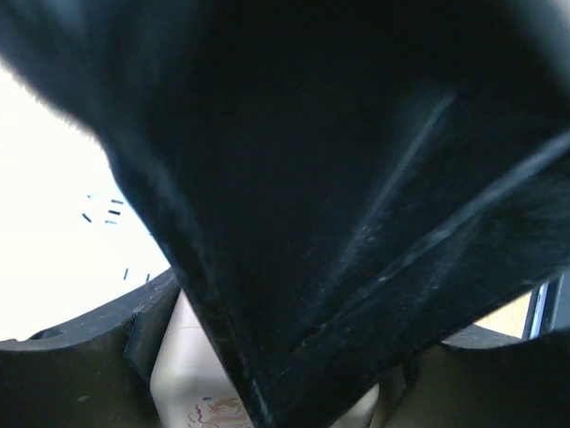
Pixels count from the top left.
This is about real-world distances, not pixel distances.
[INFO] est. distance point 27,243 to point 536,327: 36.1 centimeters.
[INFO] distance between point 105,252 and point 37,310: 6.7 centimeters.
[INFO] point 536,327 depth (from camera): 26.9 centimeters.
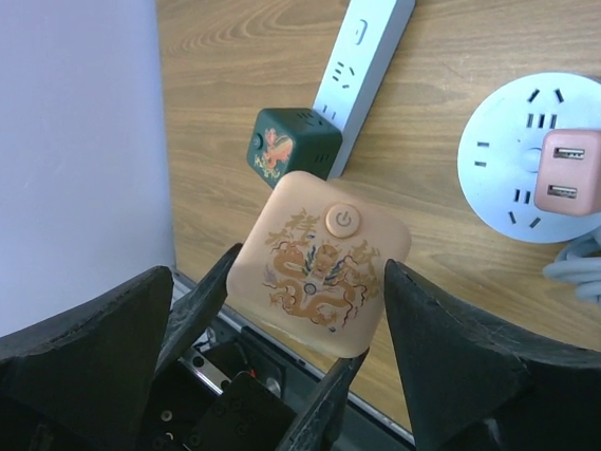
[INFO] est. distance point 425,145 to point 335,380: 22.7 centimeters.
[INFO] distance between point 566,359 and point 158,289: 11.1 centimeters.
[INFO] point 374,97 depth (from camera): 36.2 centimeters.
